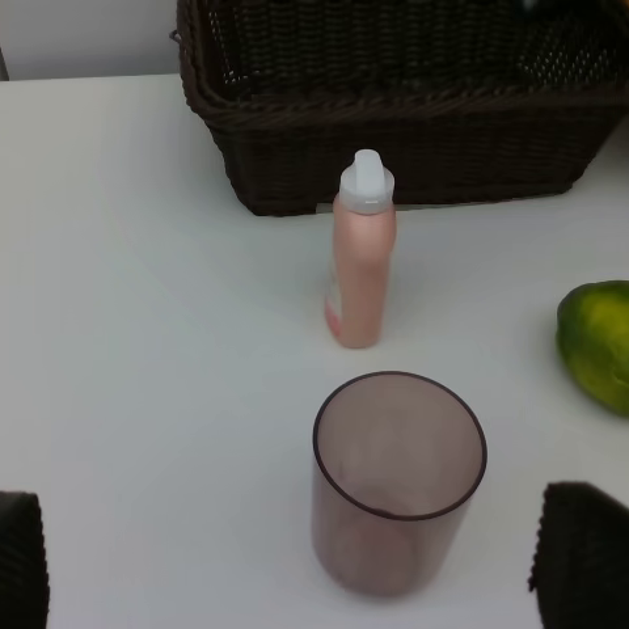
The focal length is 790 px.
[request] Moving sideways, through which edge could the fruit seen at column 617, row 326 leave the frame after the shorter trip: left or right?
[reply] right
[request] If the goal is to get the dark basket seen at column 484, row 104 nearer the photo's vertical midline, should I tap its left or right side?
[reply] right
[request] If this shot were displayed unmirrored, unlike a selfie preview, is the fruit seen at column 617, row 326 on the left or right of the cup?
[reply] right
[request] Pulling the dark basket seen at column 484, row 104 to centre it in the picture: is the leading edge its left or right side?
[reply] left
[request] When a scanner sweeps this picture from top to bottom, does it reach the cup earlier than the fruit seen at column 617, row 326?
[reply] no
